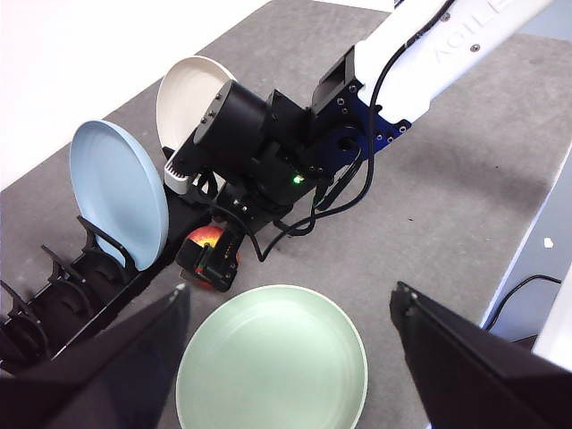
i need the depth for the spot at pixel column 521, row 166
roughly 566 mm
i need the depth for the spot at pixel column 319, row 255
roughly 533 mm
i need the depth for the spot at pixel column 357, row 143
roughly 336 mm
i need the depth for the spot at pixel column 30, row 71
roughly 719 mm
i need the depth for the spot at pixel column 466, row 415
roughly 91 mm
